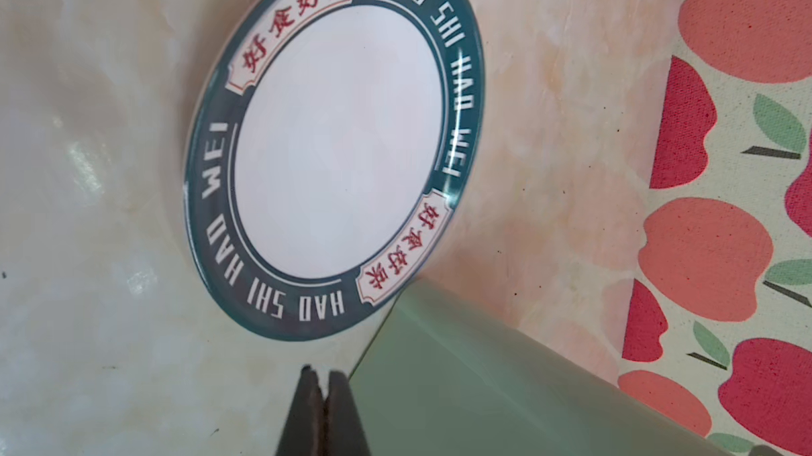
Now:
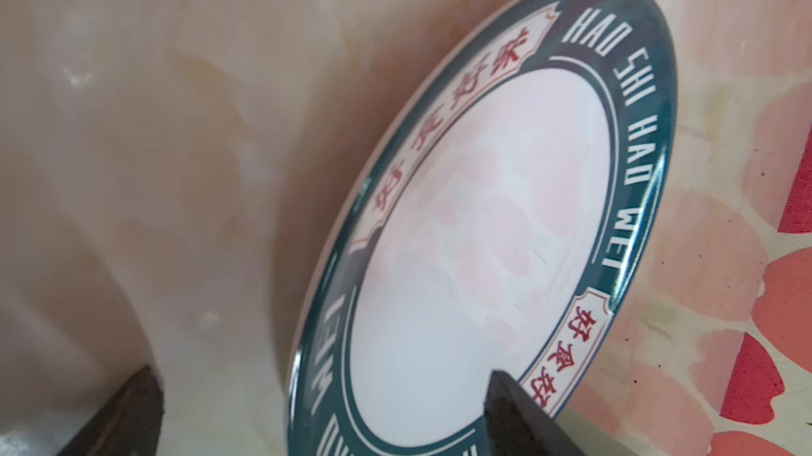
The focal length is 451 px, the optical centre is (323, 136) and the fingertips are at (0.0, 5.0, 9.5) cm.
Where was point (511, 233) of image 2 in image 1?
[364, 126]
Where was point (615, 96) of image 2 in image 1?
[436, 38]
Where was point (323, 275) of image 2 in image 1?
[206, 93]
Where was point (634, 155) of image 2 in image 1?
[458, 87]
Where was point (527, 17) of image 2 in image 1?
out of view
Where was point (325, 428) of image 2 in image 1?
[214, 218]
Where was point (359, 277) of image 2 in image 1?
[238, 118]
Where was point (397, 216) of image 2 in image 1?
[271, 94]
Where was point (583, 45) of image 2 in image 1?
out of view
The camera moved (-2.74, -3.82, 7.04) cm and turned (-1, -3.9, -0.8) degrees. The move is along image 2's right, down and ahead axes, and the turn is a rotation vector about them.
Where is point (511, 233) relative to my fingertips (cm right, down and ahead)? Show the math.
Match in image 1: (364, 126)
Lens distortion: small
With the camera's turn undone = (364, 126) rotated by (1, 3.9, 0.8) degrees = (395, 119)
Shift in x = 395 - 511 = -116 px
Pixels from centre = 395 - 323 = 72 px
Depth = (focal length * move right - pixels from centre * move ahead) / shift = (451 * (-2.74) - 72 * 7.04) / (-116) = (-1235.74 - 506.88) / (-116) = -1742.62 / (-116) = 15.0 cm
Right of the camera = (x - centre x) * depth / focal length = (511 - 323) * 15.0 / 451 = 6.3 cm
Down from the camera = (y - centre y) * depth / focal length = (233 - 136) * 15.0 / 451 = 3.2 cm
Offset = (right, down, depth) - fingertips = (6.3, 3.2, 15.0) - (0.0, 5.0, 9.5) = (6.3, -1.8, 5.5) cm
Between the fingers? no
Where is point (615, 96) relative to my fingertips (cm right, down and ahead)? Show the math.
Match in image 1: (436, 38)
Lens distortion: small
With the camera's turn undone = (436, 38) rotated by (1, 3.9, 0.8) degrees = (471, 30)
Shift in x = 471 - 615 = -144 px
Pixels from centre = 471 - 323 = 148 px
Depth = (focal length * move right - pixels from centre * move ahead) / shift = (451 * (-2.74) - 148 * 7.04) / (-144) = (-1235.74 - 1041.92) / (-144) = -2277.66 / (-144) = 15.8 cm
Right of the camera = (x - centre x) * depth / focal length = (615 - 323) * 15.8 / 451 = 10.2 cm
Down from the camera = (y - centre y) * depth / focal length = (96 - 136) * 15.8 / 451 = -1.4 cm
Offset = (right, down, depth) - fingertips = (10.2, -1.4, 15.8) - (0.0, 5.0, 9.5) = (10.2, -6.4, 6.3) cm
Between the fingers? no
